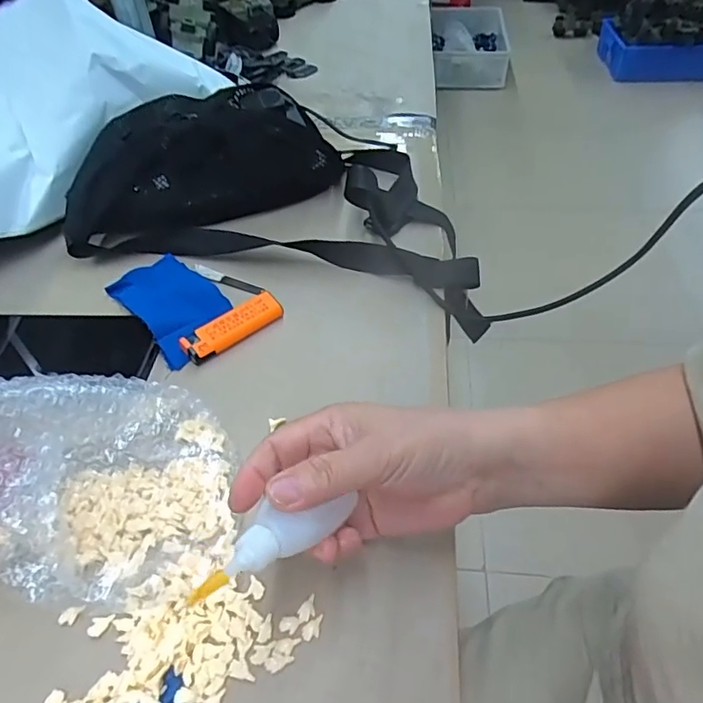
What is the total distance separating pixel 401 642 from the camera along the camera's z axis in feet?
0.898

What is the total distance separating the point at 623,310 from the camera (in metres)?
1.903

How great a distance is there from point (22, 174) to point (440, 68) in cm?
248.1

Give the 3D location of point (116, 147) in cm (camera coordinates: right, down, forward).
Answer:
(-21.6, -18.7, 49.4)

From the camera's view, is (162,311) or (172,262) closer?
(162,311)

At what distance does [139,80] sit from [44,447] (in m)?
0.433

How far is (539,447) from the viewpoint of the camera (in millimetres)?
284

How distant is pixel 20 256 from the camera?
505 millimetres

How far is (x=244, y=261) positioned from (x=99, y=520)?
0.819 feet

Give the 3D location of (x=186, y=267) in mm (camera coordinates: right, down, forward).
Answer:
(-147, -75, 479)

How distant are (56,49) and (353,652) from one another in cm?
59.0

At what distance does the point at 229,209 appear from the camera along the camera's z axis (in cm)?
52.7

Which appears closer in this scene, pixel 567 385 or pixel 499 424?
pixel 499 424

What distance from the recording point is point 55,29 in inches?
20.68

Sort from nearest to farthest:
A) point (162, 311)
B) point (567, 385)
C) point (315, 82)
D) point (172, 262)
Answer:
point (162, 311) < point (172, 262) < point (315, 82) < point (567, 385)

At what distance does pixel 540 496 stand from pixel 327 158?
0.381 metres

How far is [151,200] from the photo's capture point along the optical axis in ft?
1.644

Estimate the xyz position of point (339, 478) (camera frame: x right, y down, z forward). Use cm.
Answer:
(-0.5, 5.7, 24.3)

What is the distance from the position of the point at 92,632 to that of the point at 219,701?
0.078m

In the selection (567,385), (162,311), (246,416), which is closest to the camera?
(246,416)

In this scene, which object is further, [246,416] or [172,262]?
[172,262]

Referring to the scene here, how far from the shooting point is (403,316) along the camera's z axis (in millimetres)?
445

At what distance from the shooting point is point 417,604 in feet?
0.936
